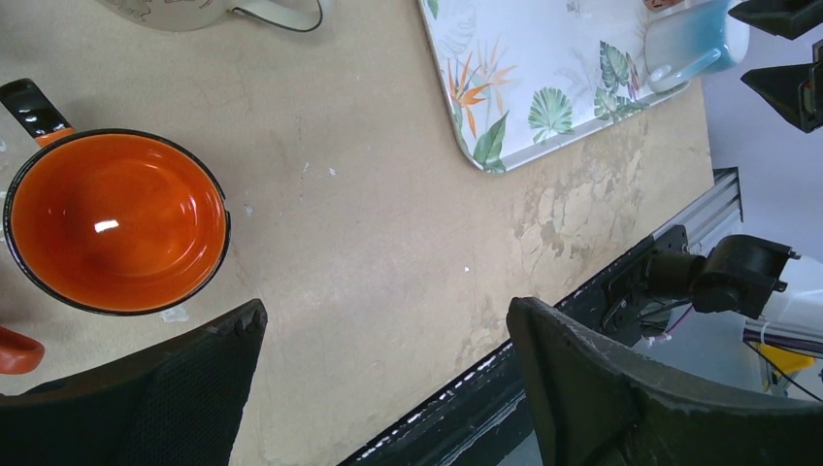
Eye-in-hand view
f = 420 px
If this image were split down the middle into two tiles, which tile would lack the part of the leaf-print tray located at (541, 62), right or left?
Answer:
left
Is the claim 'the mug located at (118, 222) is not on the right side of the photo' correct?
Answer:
yes
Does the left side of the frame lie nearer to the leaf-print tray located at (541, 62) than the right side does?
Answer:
no
